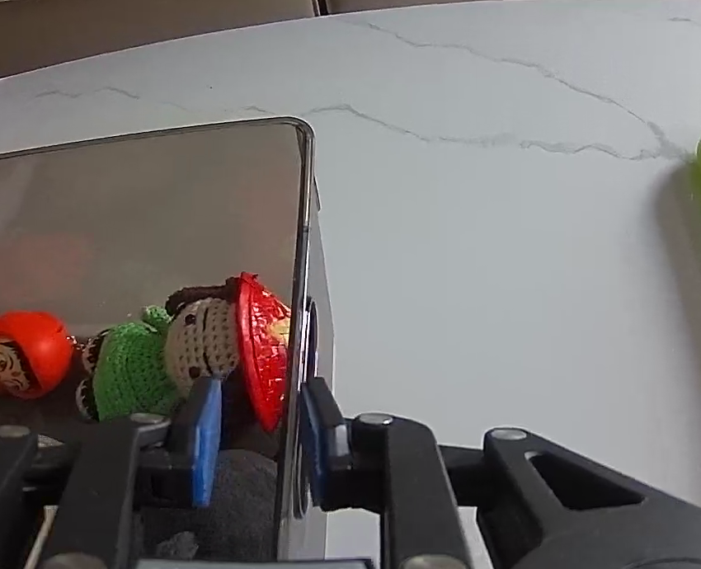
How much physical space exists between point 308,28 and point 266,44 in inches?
1.63

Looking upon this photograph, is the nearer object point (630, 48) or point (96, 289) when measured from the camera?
point (96, 289)

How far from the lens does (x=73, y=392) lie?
0.325m

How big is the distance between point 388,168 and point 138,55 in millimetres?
288

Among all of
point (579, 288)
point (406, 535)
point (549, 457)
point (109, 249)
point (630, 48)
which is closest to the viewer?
point (406, 535)

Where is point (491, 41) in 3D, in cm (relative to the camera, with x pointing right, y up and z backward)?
(12.5, 20.2, -48.4)

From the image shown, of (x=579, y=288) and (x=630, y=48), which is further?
(x=630, y=48)

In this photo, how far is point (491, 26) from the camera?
1.628ft

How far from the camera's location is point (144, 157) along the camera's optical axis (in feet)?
0.716

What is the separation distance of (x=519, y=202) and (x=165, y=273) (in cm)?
22.9

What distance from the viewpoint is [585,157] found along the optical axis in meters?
0.401

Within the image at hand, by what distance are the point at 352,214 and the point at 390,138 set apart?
74 mm

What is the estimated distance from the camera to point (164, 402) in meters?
0.284

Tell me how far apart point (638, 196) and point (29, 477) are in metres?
0.395

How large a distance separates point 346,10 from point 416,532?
98.4 centimetres

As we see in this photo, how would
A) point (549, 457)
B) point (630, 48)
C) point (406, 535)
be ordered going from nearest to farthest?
point (406, 535) < point (549, 457) < point (630, 48)

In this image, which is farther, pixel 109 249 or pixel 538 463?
pixel 109 249

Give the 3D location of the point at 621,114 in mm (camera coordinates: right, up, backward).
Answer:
(211, 124, -423)

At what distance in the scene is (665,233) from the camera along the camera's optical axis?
1.180 feet

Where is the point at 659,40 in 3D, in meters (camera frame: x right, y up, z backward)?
(0.288, 0.210, -0.472)

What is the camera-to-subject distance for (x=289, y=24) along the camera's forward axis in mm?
526

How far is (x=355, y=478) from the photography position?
0.102 metres

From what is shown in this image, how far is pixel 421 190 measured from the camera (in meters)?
0.398
